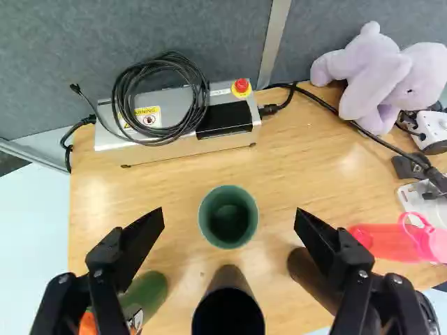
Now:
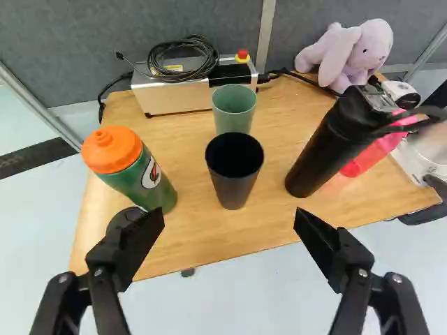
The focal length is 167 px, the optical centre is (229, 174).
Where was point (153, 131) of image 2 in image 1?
[134, 189]
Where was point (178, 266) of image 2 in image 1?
out of view
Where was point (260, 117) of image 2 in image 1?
[262, 164]
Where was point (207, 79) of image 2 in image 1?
[194, 133]
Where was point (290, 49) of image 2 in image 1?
[307, 55]
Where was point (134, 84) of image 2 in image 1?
[97, 144]
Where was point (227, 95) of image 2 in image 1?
[219, 191]
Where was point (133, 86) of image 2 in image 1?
[96, 147]
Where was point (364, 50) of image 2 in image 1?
[409, 91]
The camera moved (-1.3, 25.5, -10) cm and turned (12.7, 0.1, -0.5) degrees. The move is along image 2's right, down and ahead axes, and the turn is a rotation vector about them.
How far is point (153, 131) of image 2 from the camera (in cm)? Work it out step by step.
Match in image 1: (134, 189)
Lens distortion: small
Without the rotation = (134, 189) rotated by (-12.7, -0.1, 0.5) degrees = (129, 227)
Shift in y = 227 - 131 = 96 px
Pixels from centre = 227 - 174 = 53 px
Depth = (focal length * move down - pixels from centre * move ahead) / shift = (167 * 25.5 - 53 * (-10)) / 96 = (4258.5 - (-530)) / 96 = 4788.5 / 96 = 49.9 cm
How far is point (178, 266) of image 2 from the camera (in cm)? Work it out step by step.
Match in image 1: out of view, so can't triangulate
Depth: about 32.3 cm
